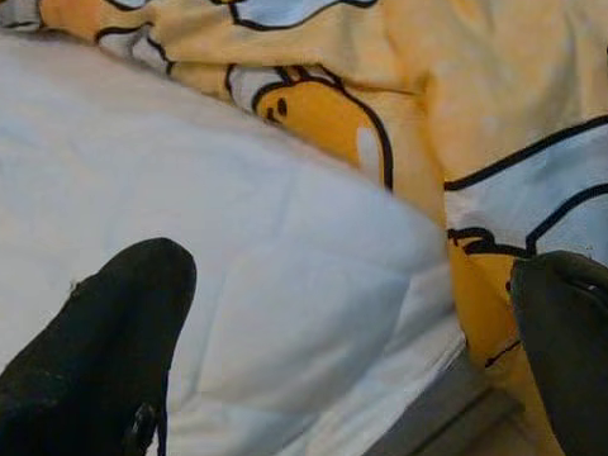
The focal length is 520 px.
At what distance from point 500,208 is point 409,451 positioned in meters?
0.32

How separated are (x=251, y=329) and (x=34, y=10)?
377 millimetres

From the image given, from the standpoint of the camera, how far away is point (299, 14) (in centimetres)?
37.7

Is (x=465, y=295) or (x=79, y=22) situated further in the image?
(x=79, y=22)

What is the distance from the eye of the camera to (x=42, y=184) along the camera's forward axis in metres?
0.41

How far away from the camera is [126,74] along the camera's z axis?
0.46 m

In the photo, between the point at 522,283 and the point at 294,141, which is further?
the point at 294,141

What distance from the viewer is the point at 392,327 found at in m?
0.34

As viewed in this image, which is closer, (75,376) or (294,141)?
(75,376)

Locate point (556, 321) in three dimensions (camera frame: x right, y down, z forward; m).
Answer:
(0.041, 0.015, 0.084)

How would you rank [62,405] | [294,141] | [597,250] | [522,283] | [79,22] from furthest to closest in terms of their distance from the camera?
[79,22] → [294,141] → [597,250] → [522,283] → [62,405]

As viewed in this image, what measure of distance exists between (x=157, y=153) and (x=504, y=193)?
25.1cm

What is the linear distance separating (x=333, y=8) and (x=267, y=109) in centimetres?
8.7

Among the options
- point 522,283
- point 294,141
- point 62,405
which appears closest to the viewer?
point 62,405

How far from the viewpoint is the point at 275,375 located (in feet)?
1.06

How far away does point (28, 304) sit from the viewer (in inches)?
13.83

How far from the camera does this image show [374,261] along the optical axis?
332mm

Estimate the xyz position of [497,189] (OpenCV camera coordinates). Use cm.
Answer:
(11.2, -2.2, 30.0)

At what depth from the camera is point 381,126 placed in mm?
334

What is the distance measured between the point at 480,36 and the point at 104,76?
1.048 feet

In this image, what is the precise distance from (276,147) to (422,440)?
33.1cm

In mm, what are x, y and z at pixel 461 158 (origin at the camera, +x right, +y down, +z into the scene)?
(93, -41, 305)

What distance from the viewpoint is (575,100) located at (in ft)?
1.06
